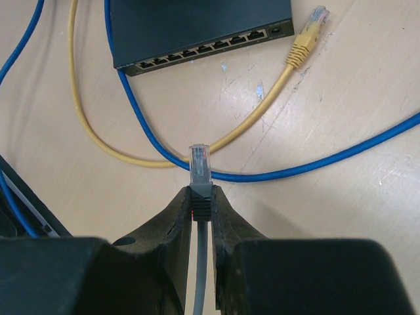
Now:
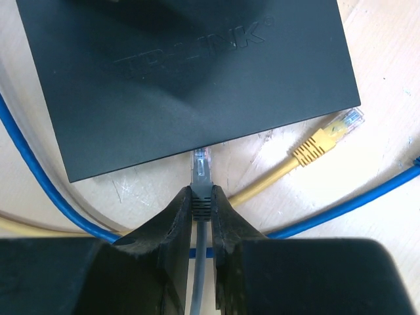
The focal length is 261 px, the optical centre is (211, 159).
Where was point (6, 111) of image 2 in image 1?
[126, 85]
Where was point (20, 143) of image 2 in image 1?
[132, 103]
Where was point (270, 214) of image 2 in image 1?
[296, 148]
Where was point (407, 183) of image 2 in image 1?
out of view
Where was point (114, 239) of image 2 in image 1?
[181, 164]
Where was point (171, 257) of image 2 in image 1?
on the gripper
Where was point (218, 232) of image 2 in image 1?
on the gripper
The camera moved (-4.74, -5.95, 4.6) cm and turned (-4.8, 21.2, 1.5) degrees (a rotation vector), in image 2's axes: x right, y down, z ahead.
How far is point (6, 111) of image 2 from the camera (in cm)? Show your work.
Same point in image 1: (126, 85)
Lens distortion: small
Corrected for the turn = (126, 85) rotated by (4.8, -21.2, -1.5) degrees = (-11, 44)
Disparity in y = 44 - 111 = -67 px
Pixels from centre = 44 - 159 = -115 px
Depth = (focal length × move down - pixels from centre × move ahead) / disparity = (261 × (-5.95) - (-115) × 4.6) / (-67) = (-1552.95 - (-529)) / (-67) = -1023.95 / (-67) = 15.3 cm
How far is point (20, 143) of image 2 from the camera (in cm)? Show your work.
Same point in image 1: (132, 103)
Lens distortion: small
Corrected for the turn = (132, 103) rotated by (4.8, -21.2, -1.5) degrees = (0, 68)
Disparity in y = 68 - 143 = -75 px
Pixels from centre = 68 - 159 = -91 px
Depth = (focal length × move down - pixels from centre × move ahead) / disparity = (261 × (-5.95) - (-91) × 4.6) / (-75) = (-1552.95 - (-418.6)) / (-75) = -1134.35 / (-75) = 15.1 cm
